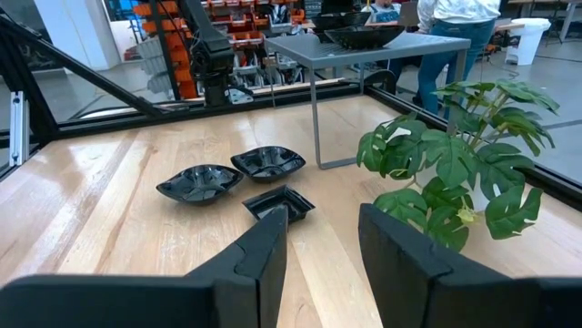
Question: Because of the glossy black plate near (203, 182), which side of the frame is the risky lane, right or left?
Answer: left

Question: If the image is split into two equal columns numbered 0 and 1 from the right, which holds the glossy black plate near (203, 182), column 1 or column 0?
Answer: column 1

